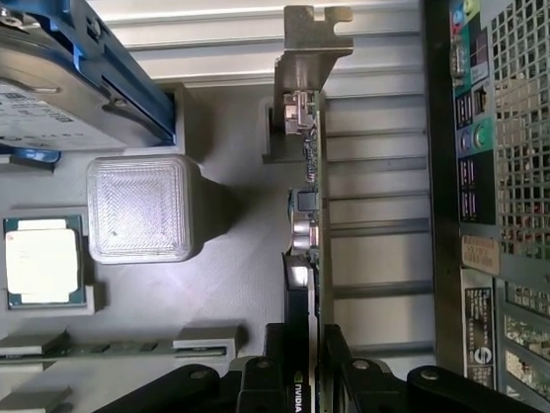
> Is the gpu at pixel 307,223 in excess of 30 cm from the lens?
No.
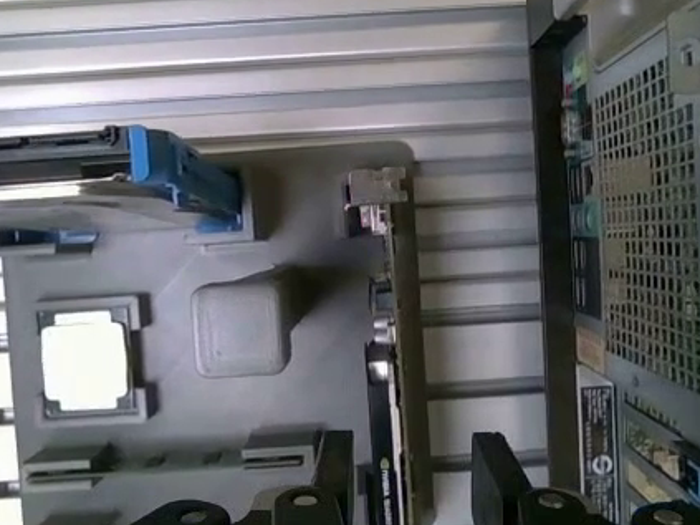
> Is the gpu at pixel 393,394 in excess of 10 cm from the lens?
Yes.
